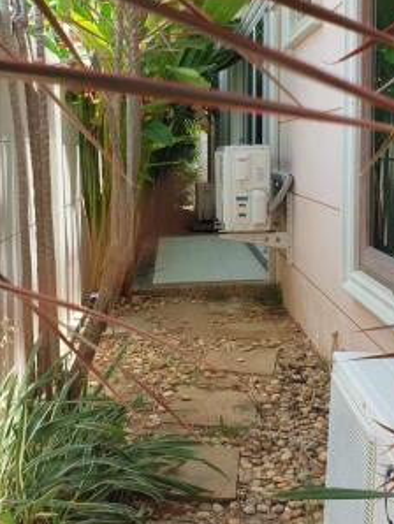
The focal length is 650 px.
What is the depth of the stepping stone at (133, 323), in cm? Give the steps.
Opposite edges: (110, 325), (155, 327)
Physical size ≈ 32.1 cm
Size in pixels = √((155 - 110)² + (327 - 325)²) = 45 px
Distance = focal length × physical size / size in pixels = 650 × 32.1 / 45 = 463.7 cm
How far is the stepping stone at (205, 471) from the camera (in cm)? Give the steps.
Opposite edges: (176, 471), (238, 471)
Physical size ≈ 23.0 cm
Size in pixels = 238 - 176 = 62 px
Distance = focal length × physical size / size in pixels = 650 × 23.0 / 62 = 241.1 cm
